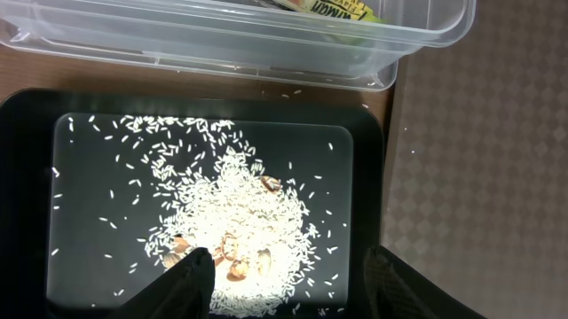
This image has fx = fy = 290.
**In this picture, the black tray at x=32, y=110 is left of the gripper or right?**
Left.

**By how much should the gripper move forward to bring its tips level with the black tray at x=32, y=110? Roughly is fine. Write numbers in words.**
Five inches.

